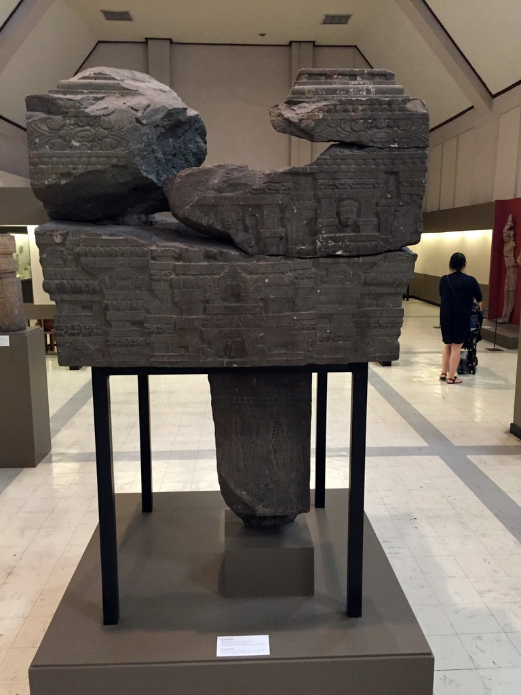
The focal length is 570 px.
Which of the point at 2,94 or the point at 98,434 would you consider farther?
the point at 2,94

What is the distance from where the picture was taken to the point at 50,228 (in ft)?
7.13

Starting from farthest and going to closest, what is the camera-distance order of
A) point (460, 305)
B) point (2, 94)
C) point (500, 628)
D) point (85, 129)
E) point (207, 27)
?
point (207, 27) > point (2, 94) > point (460, 305) > point (500, 628) > point (85, 129)

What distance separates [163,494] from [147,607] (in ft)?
3.54

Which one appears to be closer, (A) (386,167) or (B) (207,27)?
(A) (386,167)

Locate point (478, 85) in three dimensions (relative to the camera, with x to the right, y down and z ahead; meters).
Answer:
(3.98, -4.77, 10.33)

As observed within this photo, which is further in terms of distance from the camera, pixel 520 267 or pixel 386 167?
pixel 520 267

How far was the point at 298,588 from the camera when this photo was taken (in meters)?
2.70

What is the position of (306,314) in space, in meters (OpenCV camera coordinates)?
(0.18, -0.13, 2.23)

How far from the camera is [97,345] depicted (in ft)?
7.36

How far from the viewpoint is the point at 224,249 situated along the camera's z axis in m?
2.21

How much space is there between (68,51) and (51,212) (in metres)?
9.73

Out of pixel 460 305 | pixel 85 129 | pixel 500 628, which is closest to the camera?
pixel 85 129

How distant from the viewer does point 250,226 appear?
7.24 feet

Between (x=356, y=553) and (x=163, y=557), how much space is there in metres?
1.07

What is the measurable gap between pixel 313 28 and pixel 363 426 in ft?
35.1

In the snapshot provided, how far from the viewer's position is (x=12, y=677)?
251cm

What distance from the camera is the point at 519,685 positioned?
2.46 m

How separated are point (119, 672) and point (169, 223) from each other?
1914mm

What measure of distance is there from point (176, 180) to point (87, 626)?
1.94 m

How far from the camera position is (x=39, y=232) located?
2.16m

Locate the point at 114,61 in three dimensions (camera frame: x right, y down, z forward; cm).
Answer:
(-296, -582, 1154)

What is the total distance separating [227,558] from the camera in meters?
2.67
